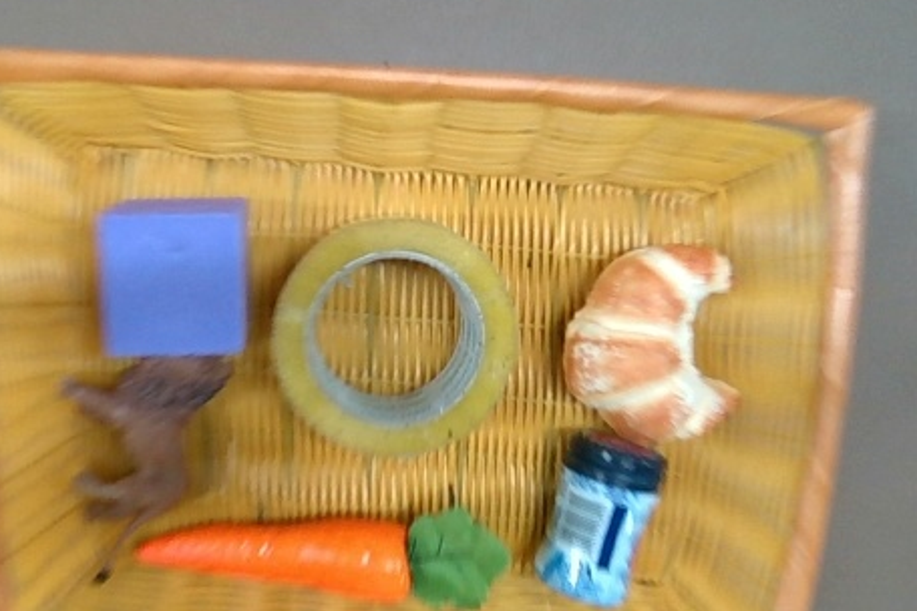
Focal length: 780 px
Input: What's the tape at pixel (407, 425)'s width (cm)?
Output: 11.2
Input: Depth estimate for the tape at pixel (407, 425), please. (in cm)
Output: 36.2
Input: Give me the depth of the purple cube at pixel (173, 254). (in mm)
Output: 327
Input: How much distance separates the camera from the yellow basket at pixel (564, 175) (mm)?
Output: 377
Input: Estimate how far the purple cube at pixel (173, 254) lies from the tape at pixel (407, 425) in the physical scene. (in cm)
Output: 13.0
